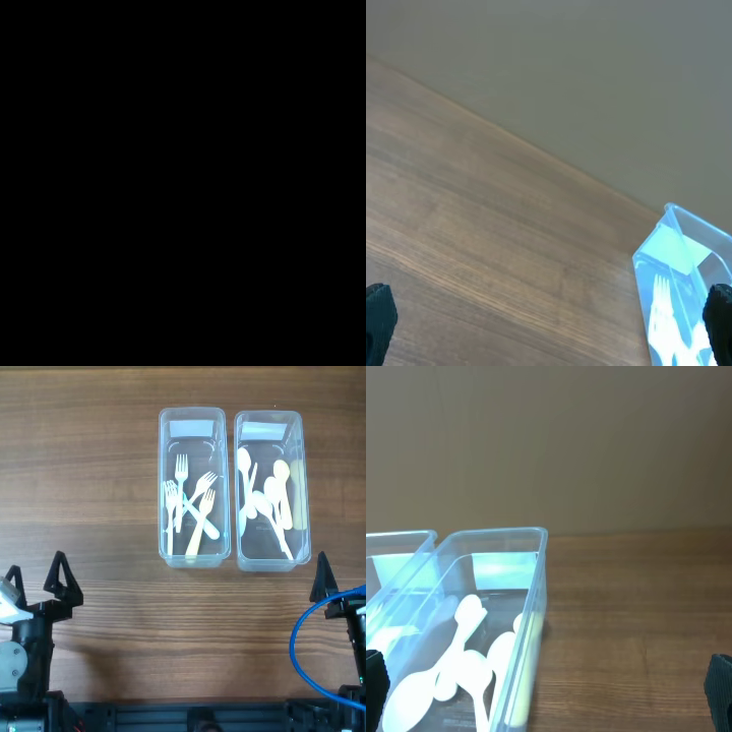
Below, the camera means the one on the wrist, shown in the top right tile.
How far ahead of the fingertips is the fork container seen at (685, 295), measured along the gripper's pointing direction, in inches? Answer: ~7.3 inches
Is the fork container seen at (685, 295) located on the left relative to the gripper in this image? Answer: no
